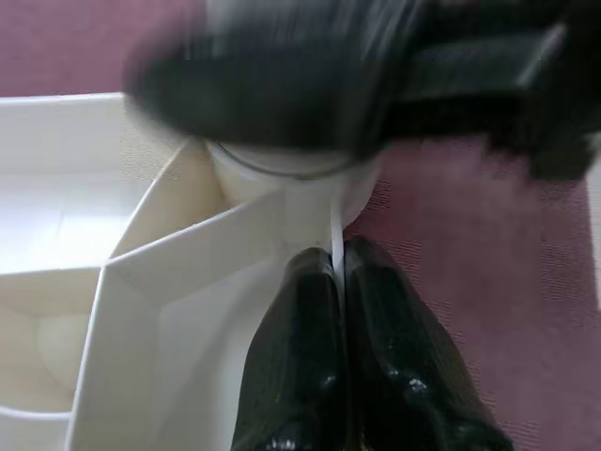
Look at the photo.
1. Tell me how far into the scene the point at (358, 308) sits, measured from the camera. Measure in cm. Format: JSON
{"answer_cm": 7}
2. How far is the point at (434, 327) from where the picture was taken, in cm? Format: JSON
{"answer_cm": 6}
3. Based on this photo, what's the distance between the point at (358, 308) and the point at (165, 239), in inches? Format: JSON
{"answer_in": 3}
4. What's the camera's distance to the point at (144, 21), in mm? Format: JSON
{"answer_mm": 206}
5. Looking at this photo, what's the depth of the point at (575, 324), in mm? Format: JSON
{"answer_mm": 131}
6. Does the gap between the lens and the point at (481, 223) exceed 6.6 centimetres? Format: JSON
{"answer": true}
